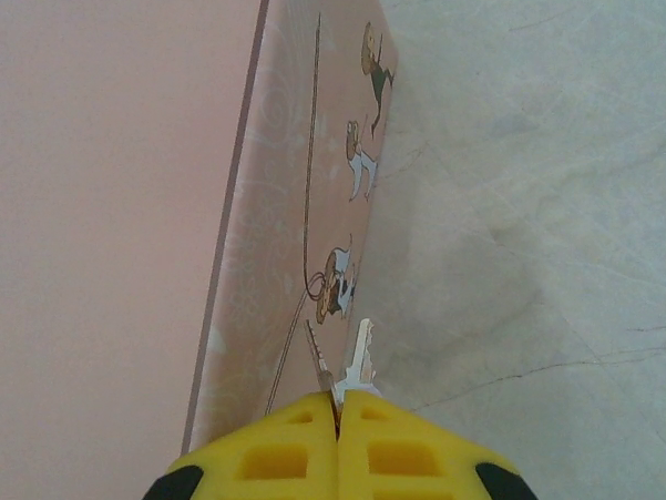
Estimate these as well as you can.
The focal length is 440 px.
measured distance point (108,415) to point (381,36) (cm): 12
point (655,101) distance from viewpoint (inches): 5
